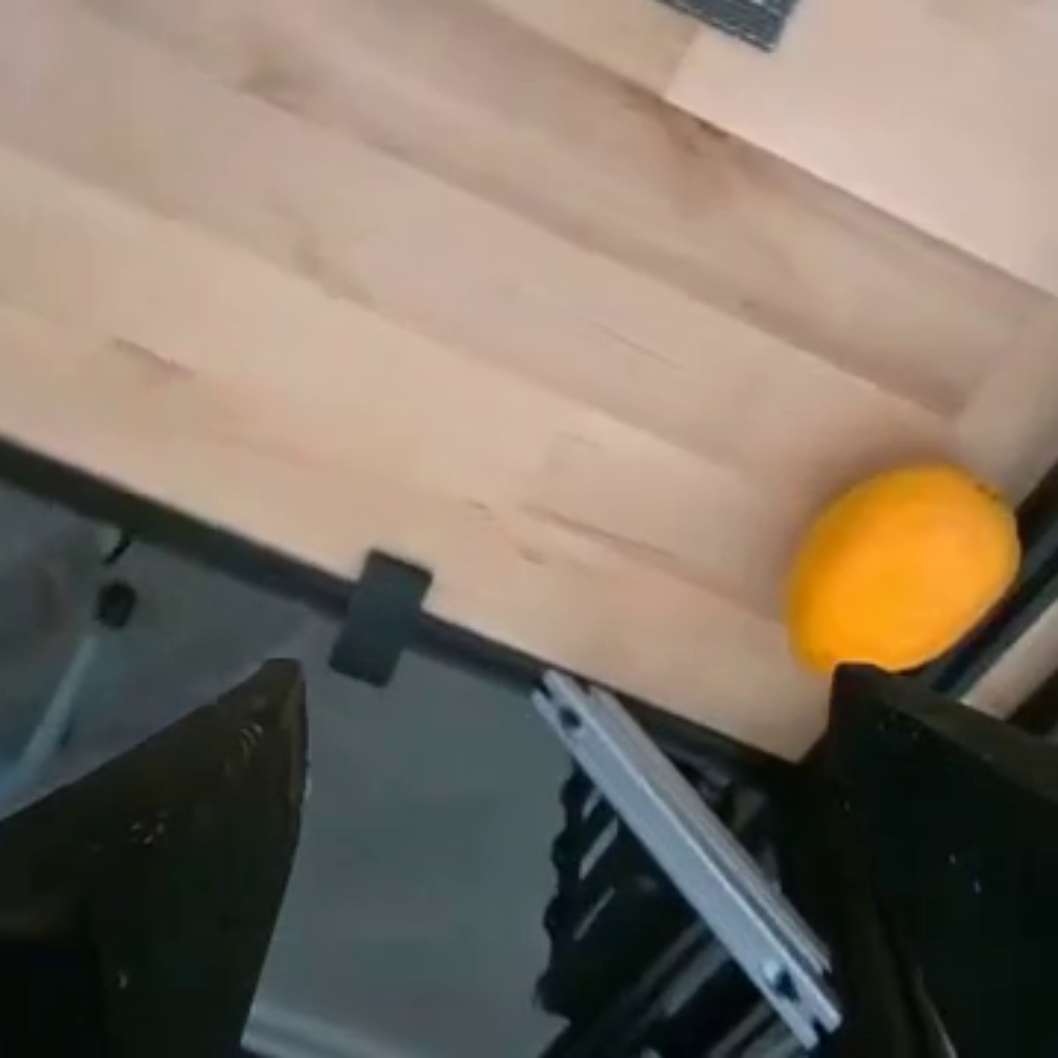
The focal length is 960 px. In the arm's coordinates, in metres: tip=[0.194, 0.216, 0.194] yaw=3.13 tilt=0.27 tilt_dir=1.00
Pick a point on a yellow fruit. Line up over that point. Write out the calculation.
Yellow fruit: at (906, 559)
Going straight down, the gripper lands at: (629, 219)
Offset right in the picture: about 0.090 m
Offset up in the picture: about -0.084 m
Picture right, in the arm's axes = (cos(yaw), sin(yaw)) = (cos(3.13), sin(3.13)) = (-1.000, 0.012)
Picture up, in the arm's axes = (-sin(yaw), cos(yaw)) = (-0.012, -1.000)
Move = offset right * picture right + offset up * picture up = 0.090 * (-1.000, 0.012) + (-0.084) * (-0.012, -1.000) = (-0.089, 0.085) m
Target = tip + move = (0.194, 0.216) + (-0.089, 0.085) = (0.105, 0.301) m
Distance to move = sqrt((-0.089)^2 + 0.085^2) = 0.123 m
Lined up to begin with (within 0.02 m)? 0.123 >= 0.02, so no
